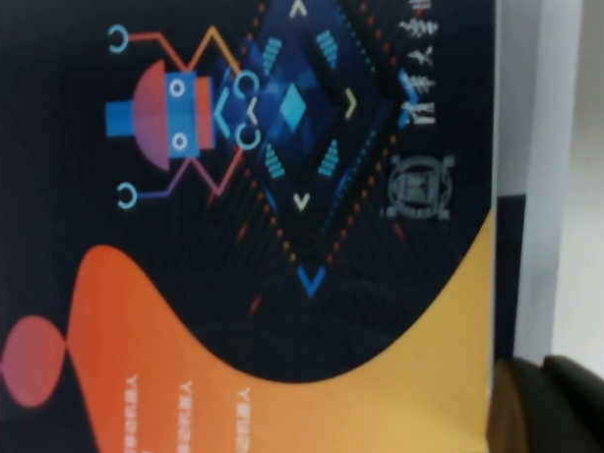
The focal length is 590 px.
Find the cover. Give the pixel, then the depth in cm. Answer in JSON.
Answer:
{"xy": [233, 239], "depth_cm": 15.0}

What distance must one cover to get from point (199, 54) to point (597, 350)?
0.465 ft

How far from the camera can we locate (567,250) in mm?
180

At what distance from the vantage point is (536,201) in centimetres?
13.6

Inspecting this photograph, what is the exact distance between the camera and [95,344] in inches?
6.47

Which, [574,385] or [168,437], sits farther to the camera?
[168,437]

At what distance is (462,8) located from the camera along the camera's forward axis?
5.03 inches

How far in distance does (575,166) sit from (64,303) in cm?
15.3

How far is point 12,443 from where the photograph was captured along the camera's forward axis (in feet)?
0.57

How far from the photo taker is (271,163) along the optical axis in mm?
146

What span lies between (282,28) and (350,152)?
0.03 meters

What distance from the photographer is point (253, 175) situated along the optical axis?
14.8 centimetres

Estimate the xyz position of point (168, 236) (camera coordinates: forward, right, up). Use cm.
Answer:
(15.7, -3.5, -0.3)

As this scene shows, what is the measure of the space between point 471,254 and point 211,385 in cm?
7.3

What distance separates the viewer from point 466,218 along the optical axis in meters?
0.13

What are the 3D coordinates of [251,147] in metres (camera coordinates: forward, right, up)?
(0.148, -0.013, 0.019)

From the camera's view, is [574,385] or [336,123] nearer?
[574,385]
